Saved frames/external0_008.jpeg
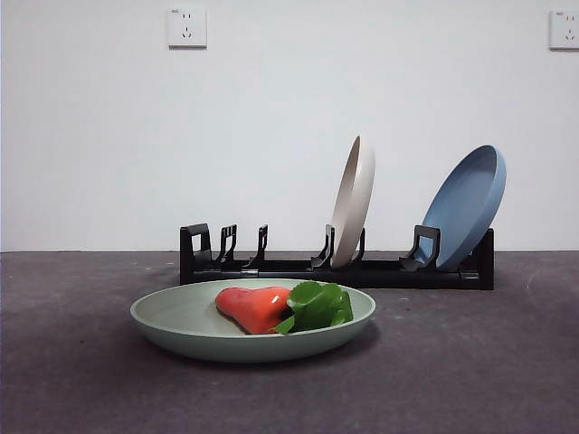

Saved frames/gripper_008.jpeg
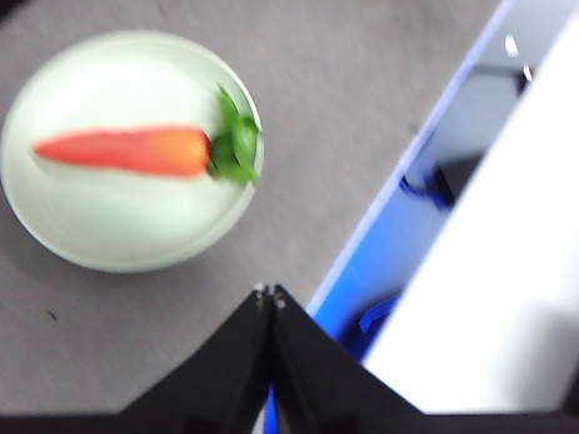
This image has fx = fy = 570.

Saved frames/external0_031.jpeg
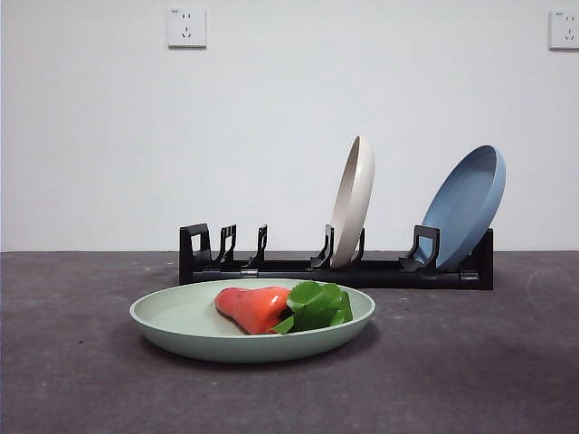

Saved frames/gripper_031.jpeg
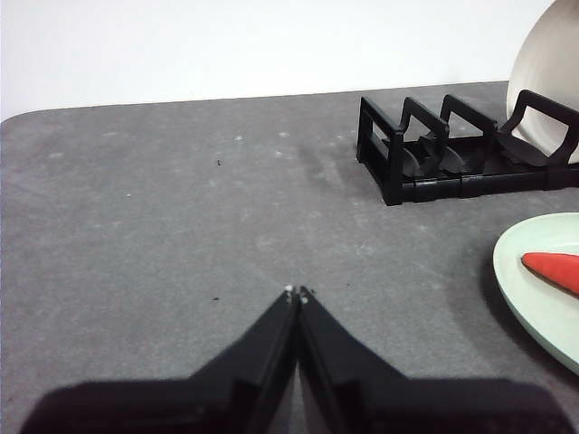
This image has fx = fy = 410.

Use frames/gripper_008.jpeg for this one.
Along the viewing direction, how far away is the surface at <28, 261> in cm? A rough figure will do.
43 centimetres, roughly.
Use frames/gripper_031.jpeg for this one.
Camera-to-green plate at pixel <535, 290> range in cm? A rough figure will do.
I'd say 31 centimetres.
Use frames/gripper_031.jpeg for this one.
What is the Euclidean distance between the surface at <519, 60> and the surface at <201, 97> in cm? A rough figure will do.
Just about 50 centimetres.
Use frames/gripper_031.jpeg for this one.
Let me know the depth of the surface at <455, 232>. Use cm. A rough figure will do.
38 centimetres.
